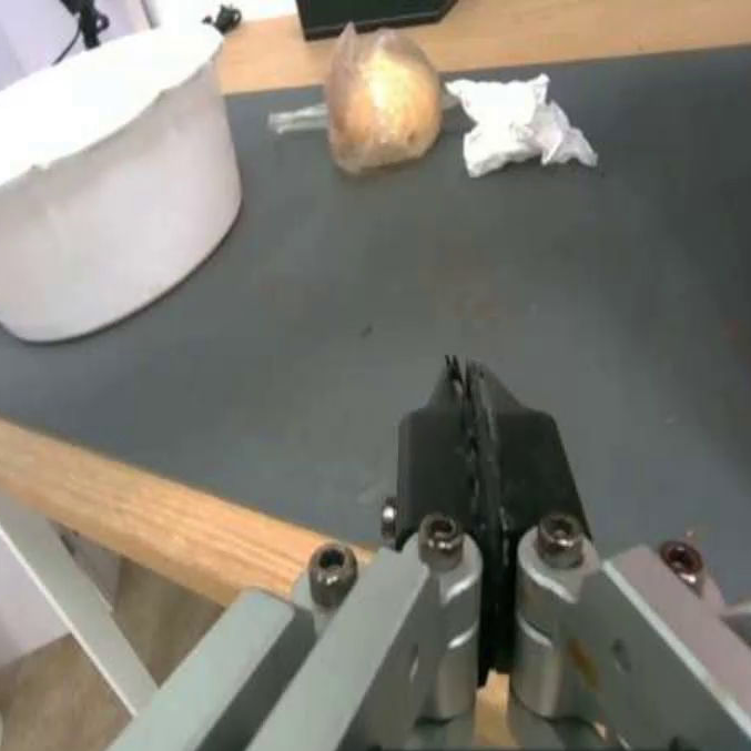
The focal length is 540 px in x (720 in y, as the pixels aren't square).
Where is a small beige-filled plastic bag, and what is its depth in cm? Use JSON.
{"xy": [384, 101], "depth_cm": 40.3}
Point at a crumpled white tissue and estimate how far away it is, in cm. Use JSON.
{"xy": [518, 120], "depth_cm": 36.3}
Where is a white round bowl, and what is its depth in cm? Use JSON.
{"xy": [74, 211], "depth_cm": 31.8}
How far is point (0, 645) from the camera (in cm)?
115.3
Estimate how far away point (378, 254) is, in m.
0.350
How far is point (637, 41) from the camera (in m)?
0.477
